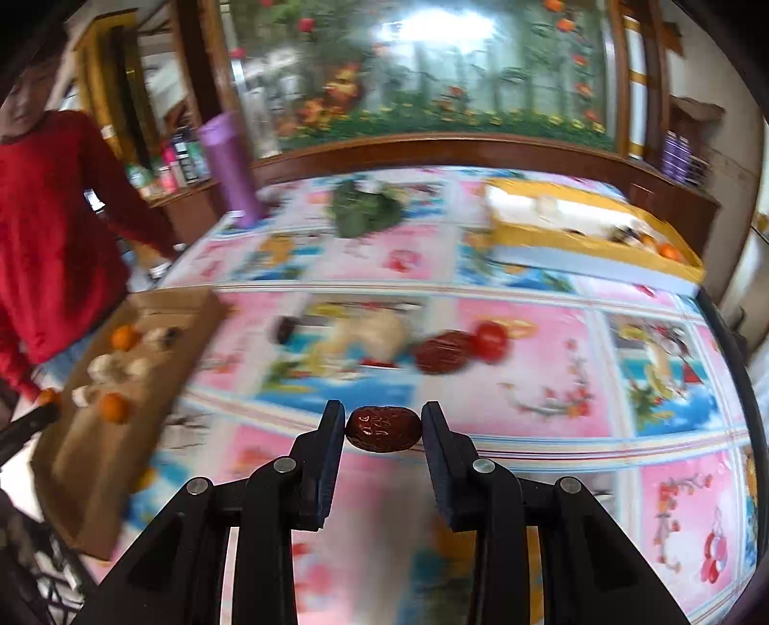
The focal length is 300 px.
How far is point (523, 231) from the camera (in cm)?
24.7
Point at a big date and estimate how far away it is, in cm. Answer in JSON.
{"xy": [442, 352], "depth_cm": 19.6}
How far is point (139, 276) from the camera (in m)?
2.391
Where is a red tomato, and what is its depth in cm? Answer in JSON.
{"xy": [490, 339], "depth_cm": 19.3}
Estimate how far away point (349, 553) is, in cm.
12.9
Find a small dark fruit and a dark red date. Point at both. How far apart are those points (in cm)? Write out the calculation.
Small dark fruit: pixel (285, 330), depth ≈ 24.7 cm
Dark red date: pixel (383, 429), depth ≈ 12.3 cm
Offset across the image ≈ 9.4 cm
Depth offset = 24.7 − 12.3 = 12.4 cm
Distance = √(offset across the image² + depth offset²) = √(9.4² + 12.4²) = 15.6 cm
